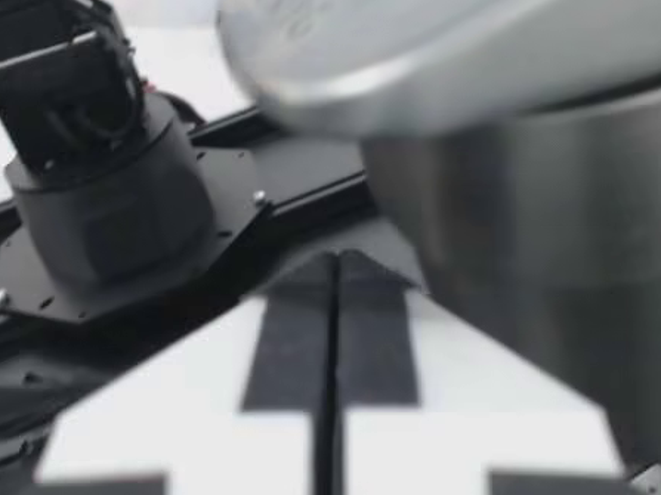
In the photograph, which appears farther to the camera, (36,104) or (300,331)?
(36,104)

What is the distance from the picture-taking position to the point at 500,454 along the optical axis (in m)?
0.068

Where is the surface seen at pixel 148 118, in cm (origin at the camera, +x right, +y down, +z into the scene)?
(-11.6, -8.2, 60.2)

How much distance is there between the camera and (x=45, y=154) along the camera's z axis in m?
0.577

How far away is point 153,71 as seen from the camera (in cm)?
92.7

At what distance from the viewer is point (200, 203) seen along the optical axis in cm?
62.2

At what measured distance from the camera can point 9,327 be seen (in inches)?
24.77

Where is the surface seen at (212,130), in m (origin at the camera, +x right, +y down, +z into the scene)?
(-0.095, -0.094, 0.759)

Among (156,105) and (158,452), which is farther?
(156,105)

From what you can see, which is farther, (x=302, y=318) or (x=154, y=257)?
(x=154, y=257)

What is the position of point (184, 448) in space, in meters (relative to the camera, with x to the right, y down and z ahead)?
(-0.011, 0.015, 0.069)

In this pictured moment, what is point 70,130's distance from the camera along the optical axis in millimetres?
569

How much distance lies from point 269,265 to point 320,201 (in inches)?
2.36

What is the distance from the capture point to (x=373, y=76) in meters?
0.104

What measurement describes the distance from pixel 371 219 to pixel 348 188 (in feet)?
0.097

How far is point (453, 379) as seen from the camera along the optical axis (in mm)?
79

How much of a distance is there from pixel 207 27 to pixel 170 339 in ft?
1.451

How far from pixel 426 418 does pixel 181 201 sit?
542mm

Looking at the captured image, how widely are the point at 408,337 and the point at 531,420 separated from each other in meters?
0.018

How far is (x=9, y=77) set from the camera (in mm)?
537

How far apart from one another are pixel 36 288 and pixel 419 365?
57.8cm
